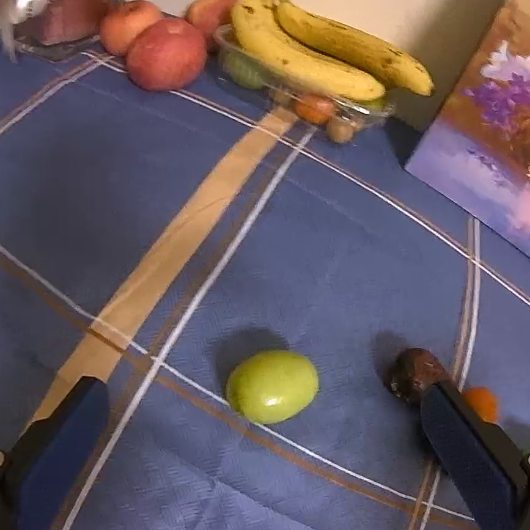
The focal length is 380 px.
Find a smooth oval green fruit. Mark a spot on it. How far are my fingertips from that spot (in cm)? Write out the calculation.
Where the fingertips would meet: at (261, 366), depth ≈ 13.1 cm
Smooth oval green fruit: at (274, 384), depth ≈ 18.0 cm
Forward = object depth − fingertip depth = 18.0 − 13.1 = 4.9 cm
Right of the fingertips ≈ 0.7 cm
Down from the fingertips ≈ 2.2 cm
Straight-line distance = √(forward² + right² + down²) = √(4.9² + 0.7² + 2.2²) = 5.4 cm
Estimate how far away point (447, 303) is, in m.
0.276
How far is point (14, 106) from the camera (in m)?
0.265
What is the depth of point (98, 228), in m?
0.230
